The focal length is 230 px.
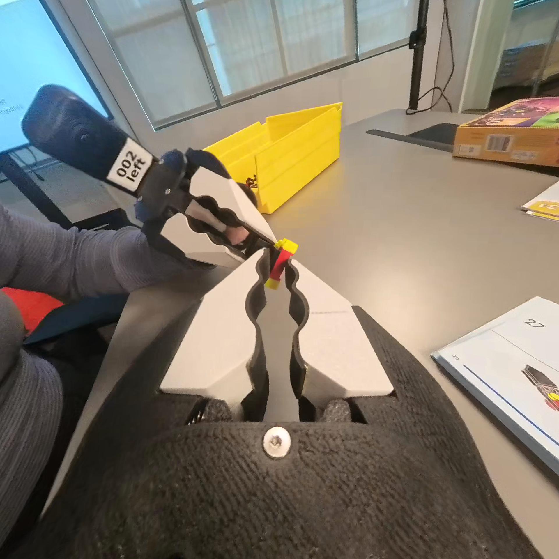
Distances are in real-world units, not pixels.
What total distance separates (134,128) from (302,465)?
3.115 meters

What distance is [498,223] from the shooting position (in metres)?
0.256

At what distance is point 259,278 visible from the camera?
11.2cm

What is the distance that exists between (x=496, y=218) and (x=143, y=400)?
35.9 centimetres

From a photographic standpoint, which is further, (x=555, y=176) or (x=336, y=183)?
(x=336, y=183)

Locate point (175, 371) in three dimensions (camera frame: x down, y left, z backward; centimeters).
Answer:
(2.7, 3.1, -6.9)

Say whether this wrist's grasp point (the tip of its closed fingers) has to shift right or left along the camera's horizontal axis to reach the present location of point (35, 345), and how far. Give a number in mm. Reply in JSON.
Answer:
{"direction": "left", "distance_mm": 432}

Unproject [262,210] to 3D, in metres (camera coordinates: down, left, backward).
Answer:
(-0.123, 0.031, -0.419)

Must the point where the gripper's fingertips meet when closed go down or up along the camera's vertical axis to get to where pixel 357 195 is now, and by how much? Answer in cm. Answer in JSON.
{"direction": "up", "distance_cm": 12.6}

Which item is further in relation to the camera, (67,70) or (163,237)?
(67,70)

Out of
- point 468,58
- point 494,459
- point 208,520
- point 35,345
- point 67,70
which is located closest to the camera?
point 208,520

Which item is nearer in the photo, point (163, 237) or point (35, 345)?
point (163, 237)

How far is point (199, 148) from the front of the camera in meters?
2.550

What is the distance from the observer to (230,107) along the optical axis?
2.426 meters

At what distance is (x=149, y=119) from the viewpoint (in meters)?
2.340

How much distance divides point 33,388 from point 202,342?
0.325 metres

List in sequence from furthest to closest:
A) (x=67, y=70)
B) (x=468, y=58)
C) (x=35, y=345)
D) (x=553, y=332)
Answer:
(x=468, y=58) → (x=67, y=70) → (x=35, y=345) → (x=553, y=332)

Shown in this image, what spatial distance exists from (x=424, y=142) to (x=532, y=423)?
531 millimetres

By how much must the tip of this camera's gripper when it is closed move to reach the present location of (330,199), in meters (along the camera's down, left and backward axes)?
(-0.124, -0.089, -0.249)

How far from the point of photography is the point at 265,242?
15.5 cm

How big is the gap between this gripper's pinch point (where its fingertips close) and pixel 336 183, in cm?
35.5

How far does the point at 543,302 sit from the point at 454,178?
0.805ft

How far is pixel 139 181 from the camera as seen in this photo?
0.735 ft

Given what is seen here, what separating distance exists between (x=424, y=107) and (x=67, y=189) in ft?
13.634

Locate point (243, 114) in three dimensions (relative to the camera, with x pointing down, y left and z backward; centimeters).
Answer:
(-174.6, 38.1, -248.2)

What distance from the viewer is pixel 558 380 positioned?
0.137 metres

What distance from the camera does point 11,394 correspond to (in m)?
0.241
